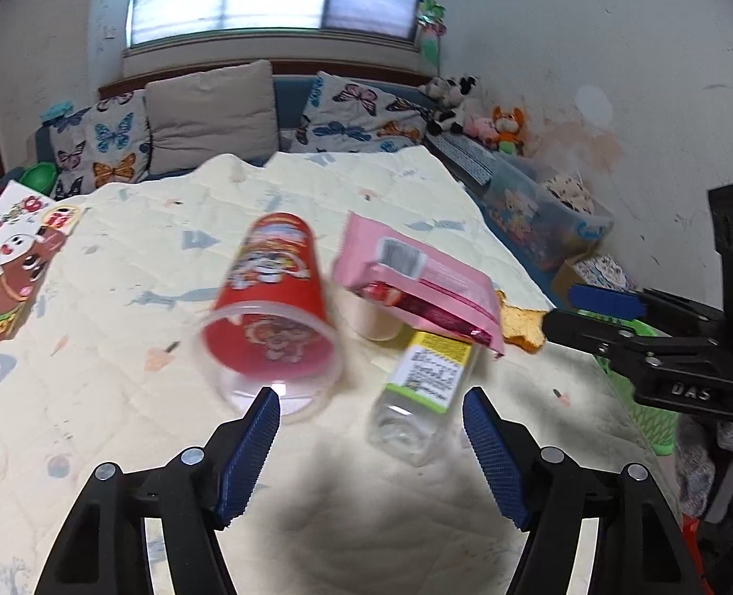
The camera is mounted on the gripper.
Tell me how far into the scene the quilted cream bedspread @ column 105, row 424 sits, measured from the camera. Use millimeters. About 164mm
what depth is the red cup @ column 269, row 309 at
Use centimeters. About 15.1cm
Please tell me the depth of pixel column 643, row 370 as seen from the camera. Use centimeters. About 9.4cm
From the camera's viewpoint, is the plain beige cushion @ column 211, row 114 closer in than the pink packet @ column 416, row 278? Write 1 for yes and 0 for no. 0
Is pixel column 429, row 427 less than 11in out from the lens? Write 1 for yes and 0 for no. 1
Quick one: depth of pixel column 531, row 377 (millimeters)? About 255mm
